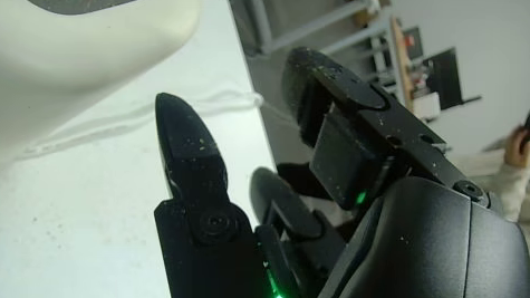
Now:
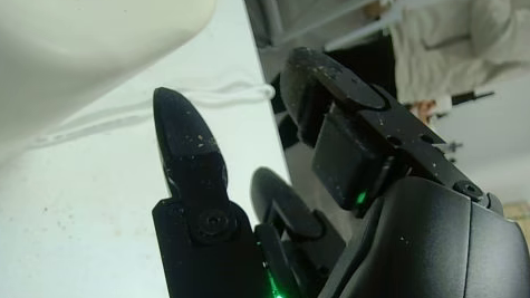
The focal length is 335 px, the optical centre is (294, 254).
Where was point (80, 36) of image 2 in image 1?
[66, 51]
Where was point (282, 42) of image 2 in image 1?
[272, 51]
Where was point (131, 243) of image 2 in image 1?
[121, 252]
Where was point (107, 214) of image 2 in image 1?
[97, 223]
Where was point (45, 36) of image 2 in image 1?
[31, 52]
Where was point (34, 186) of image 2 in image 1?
[23, 197]
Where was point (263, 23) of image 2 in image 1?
[252, 33]
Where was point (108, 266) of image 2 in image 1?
[99, 274]
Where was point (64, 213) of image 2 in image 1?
[53, 223]
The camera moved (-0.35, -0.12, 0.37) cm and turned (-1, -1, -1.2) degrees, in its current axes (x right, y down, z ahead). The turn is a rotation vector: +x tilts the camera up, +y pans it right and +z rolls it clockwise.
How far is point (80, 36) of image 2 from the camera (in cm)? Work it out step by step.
Match in image 1: (66, 51)
Lens distortion: small
With the camera's turn undone = (66, 51) rotated by (1, 1, 1.2) degrees = (76, 41)
Shift in y = 41 - 36 = 5 px, too small to triangulate
Estimated depth ≈ 8.3 cm
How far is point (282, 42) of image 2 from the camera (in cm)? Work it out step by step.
Match in image 1: (272, 51)
Lens distortion: small
With the camera's turn undone = (272, 51) rotated by (1, 1, 1.2) degrees = (282, 43)
Shift in y = 43 - 42 = 1 px, too small to triangulate
Estimated depth ≈ 221.3 cm
